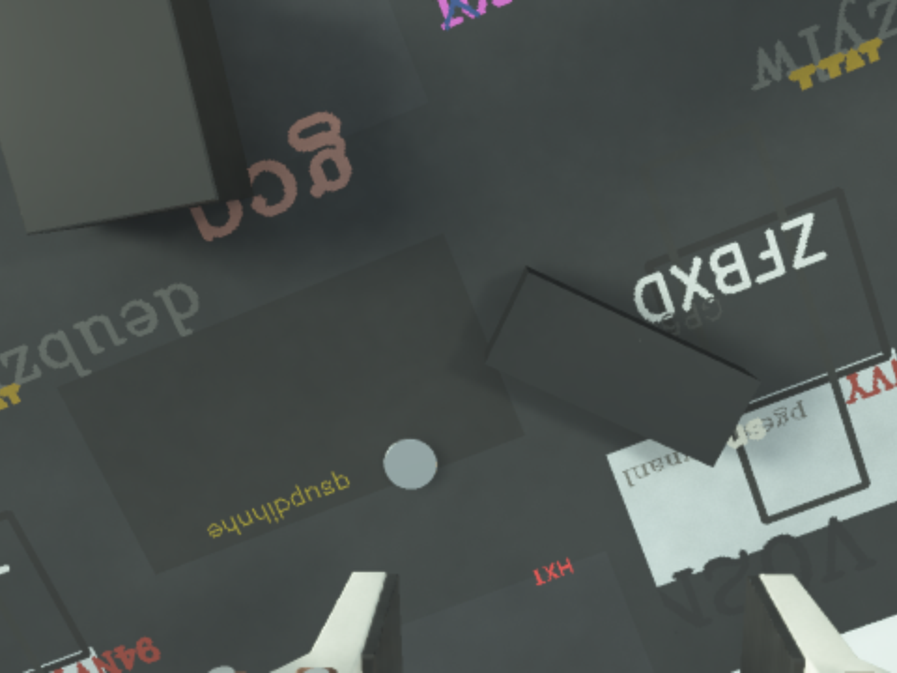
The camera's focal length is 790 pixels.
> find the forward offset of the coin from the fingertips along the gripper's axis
15.8 centimetres
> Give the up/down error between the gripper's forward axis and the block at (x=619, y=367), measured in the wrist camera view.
Up 1.4 centimetres
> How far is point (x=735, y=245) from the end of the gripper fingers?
19.2 centimetres
